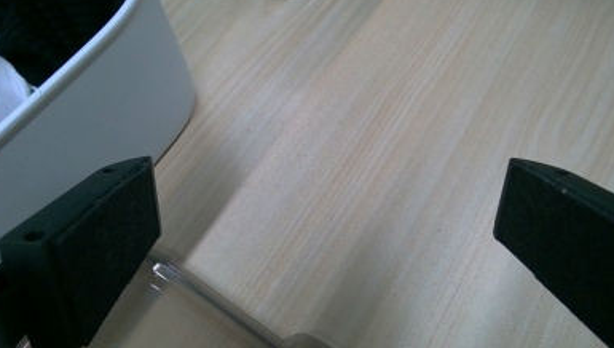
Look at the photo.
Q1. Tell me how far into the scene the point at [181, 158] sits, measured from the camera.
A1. Roughly 173 mm from the viewpoint.

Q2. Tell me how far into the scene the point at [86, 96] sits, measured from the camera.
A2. Roughly 111 mm from the viewpoint.

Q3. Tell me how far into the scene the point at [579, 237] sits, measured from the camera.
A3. Roughly 68 mm from the viewpoint.

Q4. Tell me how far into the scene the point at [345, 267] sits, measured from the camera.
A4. Roughly 152 mm from the viewpoint.

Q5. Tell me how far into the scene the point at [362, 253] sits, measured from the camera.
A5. Roughly 154 mm from the viewpoint.

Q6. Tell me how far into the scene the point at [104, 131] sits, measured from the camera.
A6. Roughly 127 mm from the viewpoint.

